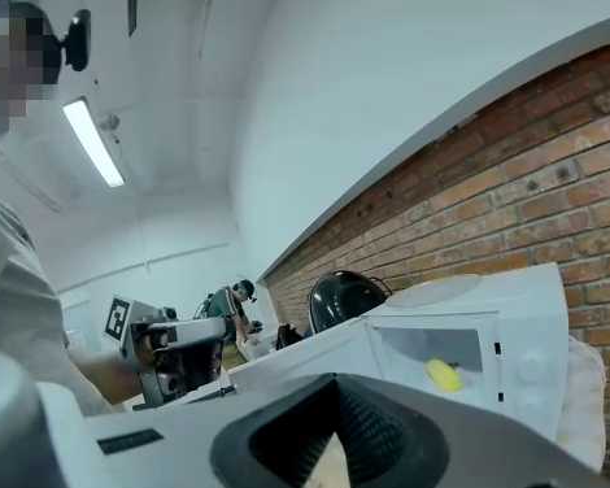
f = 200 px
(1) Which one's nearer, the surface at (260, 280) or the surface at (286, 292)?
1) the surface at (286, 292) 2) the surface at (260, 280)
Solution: 1)
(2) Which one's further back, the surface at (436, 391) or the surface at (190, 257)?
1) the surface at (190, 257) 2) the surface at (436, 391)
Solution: 1)
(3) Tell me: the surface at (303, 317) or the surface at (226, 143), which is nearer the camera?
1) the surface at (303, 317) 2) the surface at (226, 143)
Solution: 1)
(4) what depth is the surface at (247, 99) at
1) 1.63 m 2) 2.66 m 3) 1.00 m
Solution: 1)
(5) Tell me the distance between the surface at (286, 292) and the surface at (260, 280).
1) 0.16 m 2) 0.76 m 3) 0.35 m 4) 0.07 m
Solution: 2)
